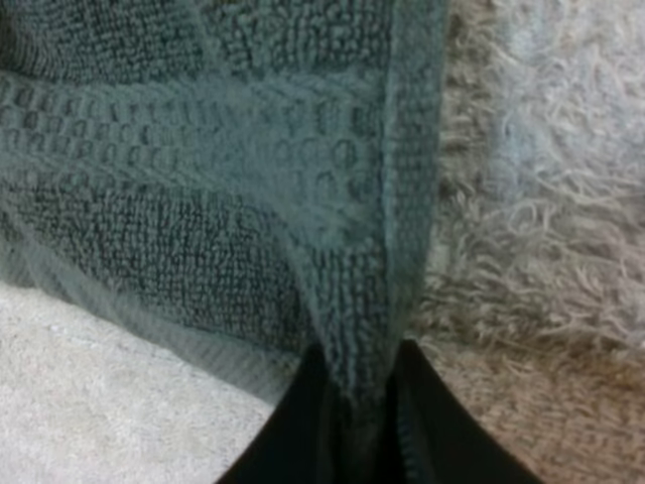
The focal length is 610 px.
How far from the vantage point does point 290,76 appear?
10.5 centimetres

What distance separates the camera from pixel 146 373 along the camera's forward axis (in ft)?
0.58

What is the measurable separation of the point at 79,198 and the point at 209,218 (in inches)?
1.50

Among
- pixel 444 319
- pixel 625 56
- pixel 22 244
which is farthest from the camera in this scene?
pixel 22 244

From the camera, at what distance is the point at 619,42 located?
9.4 cm

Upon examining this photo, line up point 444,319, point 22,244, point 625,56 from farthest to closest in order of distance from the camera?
point 22,244
point 444,319
point 625,56

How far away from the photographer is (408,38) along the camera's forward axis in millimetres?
96

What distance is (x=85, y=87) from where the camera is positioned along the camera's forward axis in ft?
0.47

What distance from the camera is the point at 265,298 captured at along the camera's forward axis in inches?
5.19

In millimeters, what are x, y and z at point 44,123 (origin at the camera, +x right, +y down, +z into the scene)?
(-69, -31, 150)

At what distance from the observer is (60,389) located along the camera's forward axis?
0.658ft

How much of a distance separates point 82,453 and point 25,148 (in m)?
0.11

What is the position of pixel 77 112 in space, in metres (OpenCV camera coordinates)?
(-0.059, -0.032, 0.144)

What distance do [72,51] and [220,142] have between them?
0.04 m

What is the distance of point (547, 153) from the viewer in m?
0.10

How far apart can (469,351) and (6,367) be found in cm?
16.8

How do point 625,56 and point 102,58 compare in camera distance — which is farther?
point 102,58

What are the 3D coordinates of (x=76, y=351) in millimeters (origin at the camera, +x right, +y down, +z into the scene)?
(-78, 31, 190)

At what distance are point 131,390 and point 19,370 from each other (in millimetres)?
55

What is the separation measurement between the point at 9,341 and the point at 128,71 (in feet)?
0.40

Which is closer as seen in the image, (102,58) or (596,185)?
(596,185)

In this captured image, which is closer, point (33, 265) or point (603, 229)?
point (603, 229)

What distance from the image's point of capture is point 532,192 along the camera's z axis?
10.7 cm
